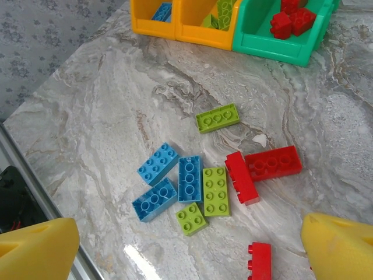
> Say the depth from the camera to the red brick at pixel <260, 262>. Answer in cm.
approx. 23.9 centimeters
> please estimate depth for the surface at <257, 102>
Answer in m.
approx. 0.357 meters
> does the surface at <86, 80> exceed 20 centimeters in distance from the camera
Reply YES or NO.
YES
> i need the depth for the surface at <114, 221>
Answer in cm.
approx. 34.7 centimeters
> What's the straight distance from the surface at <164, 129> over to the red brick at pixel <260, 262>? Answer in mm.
approx. 242 millimeters
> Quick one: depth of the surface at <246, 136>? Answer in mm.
approx. 338 millimeters
